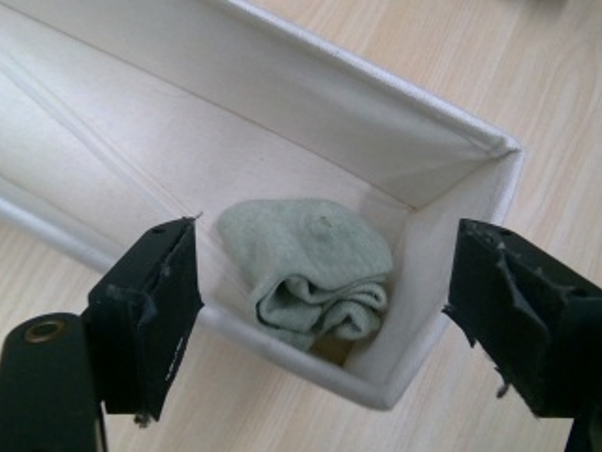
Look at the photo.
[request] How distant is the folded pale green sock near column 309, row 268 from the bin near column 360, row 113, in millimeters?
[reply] My estimate is 75 mm.
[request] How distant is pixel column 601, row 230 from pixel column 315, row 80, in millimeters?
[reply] My estimate is 199 mm.
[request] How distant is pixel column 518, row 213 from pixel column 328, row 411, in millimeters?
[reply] My estimate is 158 mm.
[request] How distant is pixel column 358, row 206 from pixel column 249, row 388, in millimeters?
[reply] My estimate is 116 mm.
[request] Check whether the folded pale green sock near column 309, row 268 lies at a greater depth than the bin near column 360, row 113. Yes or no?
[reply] yes
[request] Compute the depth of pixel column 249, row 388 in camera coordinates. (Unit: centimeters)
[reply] Looks like 21.5 cm.
